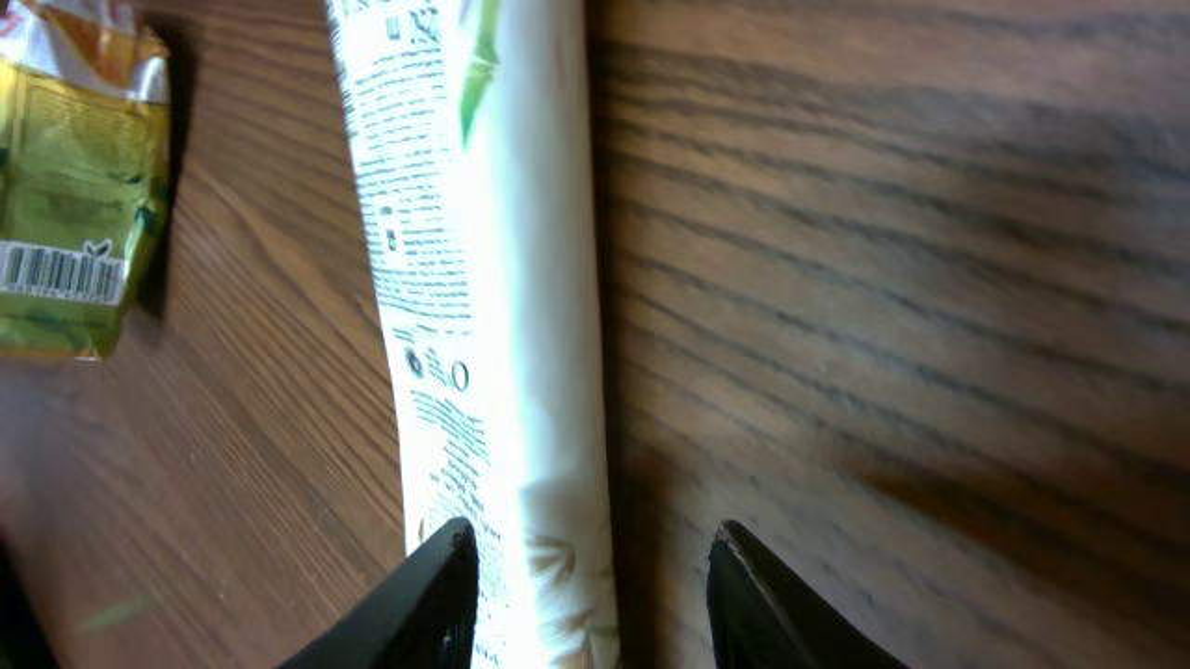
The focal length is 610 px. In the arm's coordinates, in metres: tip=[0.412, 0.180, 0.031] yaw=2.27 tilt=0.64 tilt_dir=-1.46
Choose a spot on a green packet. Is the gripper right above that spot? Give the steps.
Green packet: pixel (84, 84)
Going straight down, the gripper lands at: (688, 481)
Offset right in the picture: about -0.210 m
Offset up in the picture: about 0.109 m
Picture right, in the arm's axes = (cos(yaw), sin(yaw)) = (cos(2.27), sin(2.27)) = (-0.644, 0.765)
Picture up, in the arm's axes = (-sin(yaw), cos(yaw)) = (-0.765, -0.644)
Move = offset right * picture right + offset up * picture up = -0.210 * (-0.644, 0.765) + 0.109 * (-0.765, -0.644) = (0.052, -0.231) m
New position = tip + move = (0.412, 0.180) + (0.052, -0.231) = (0.464, -0.051) m
Distance to move = sqrt(0.052^2 + (-0.231)^2) = 0.237 m
Lined up (within 0.02 m)? 0.237 >= 0.02, so no
